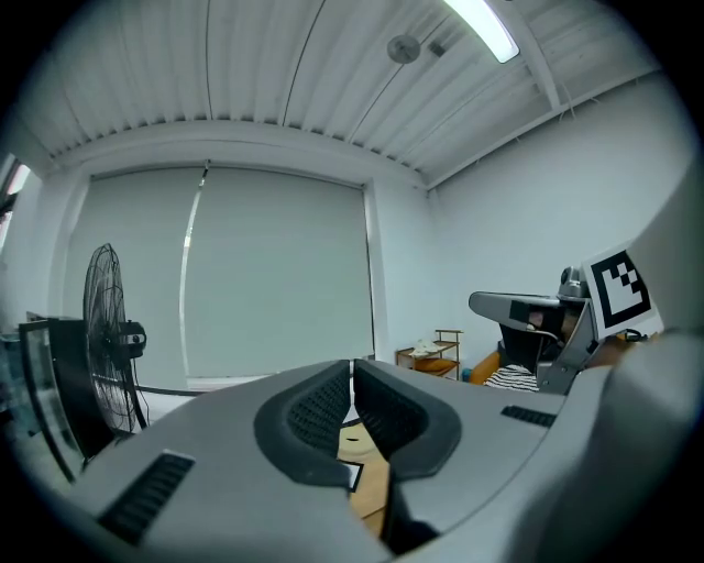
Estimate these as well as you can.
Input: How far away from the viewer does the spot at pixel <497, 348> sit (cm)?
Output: 149.4 centimetres.
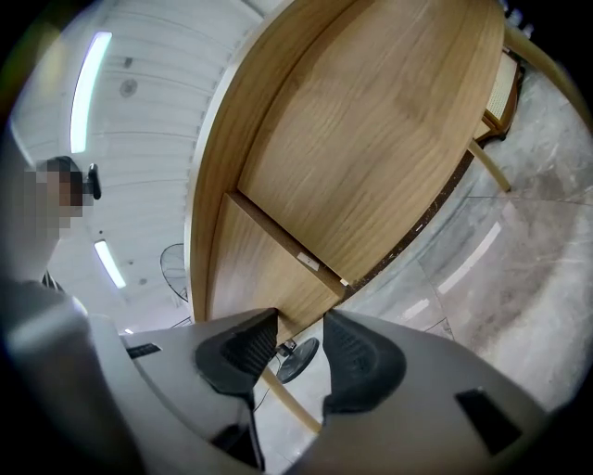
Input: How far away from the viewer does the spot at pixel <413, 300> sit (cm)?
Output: 46.7 centimetres.
